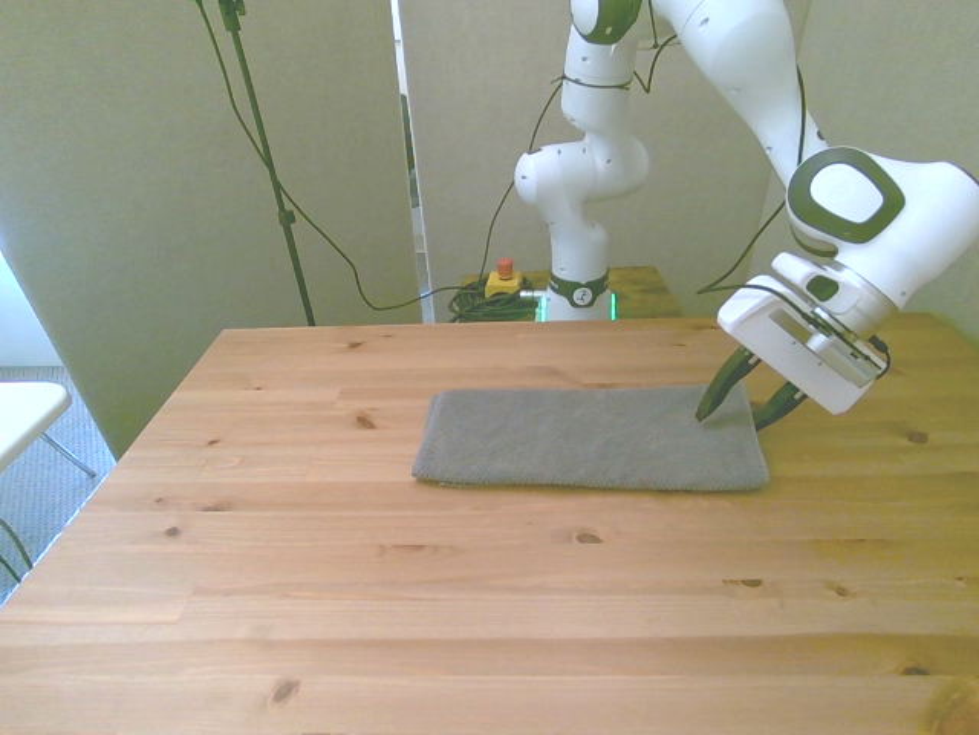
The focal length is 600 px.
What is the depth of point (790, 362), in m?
0.658
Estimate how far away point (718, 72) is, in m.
0.693
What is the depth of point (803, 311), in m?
0.626
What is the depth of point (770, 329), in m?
0.640
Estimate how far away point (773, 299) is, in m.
0.619
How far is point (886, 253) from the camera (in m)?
0.595
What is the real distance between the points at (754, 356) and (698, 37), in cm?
36.9
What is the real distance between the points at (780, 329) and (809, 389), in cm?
9.0
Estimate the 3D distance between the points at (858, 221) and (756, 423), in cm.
24.5
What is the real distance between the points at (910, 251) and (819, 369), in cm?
14.8
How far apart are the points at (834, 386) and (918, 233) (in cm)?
18.1
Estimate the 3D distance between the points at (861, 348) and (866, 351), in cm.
0.7
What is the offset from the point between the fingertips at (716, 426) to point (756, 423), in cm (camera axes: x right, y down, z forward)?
4.4, -0.4, -0.9
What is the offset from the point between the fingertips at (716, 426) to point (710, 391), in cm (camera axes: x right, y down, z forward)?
-1.6, -4.3, -2.3
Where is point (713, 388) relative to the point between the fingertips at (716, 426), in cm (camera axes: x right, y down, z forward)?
-1.4, -4.7, -2.7
